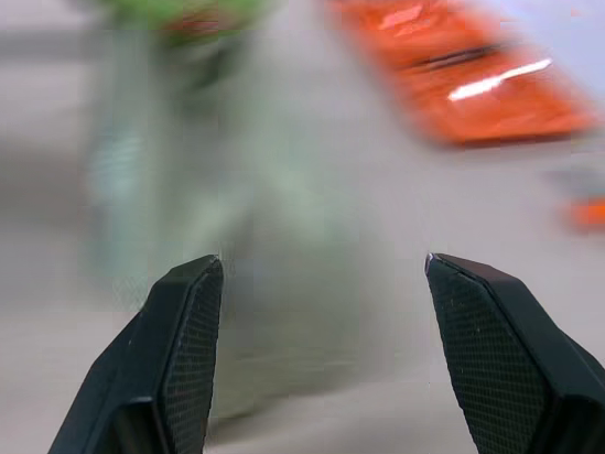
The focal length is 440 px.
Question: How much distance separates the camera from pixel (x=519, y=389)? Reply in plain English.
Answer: I'd estimate 0.067 m.

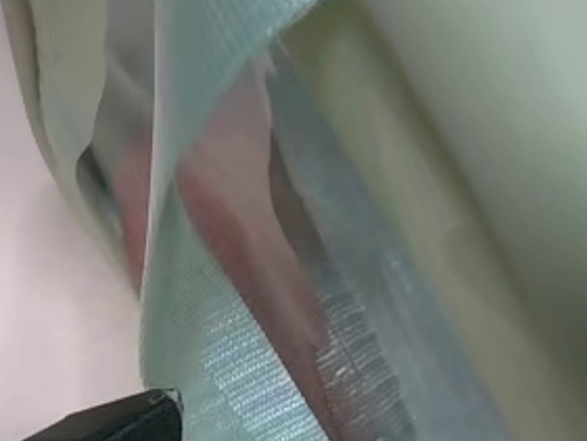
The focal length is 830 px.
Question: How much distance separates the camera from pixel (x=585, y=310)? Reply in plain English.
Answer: I'd estimate 0.063 m.

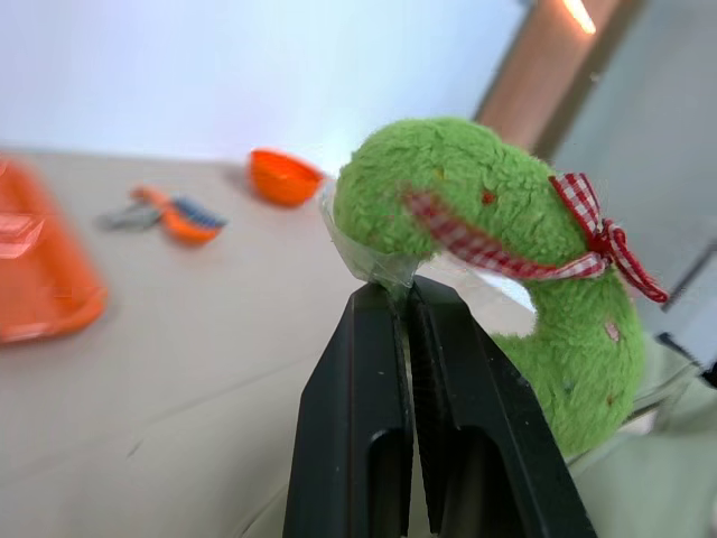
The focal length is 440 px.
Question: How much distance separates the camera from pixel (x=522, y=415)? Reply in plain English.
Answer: I'd estimate 0.060 m.

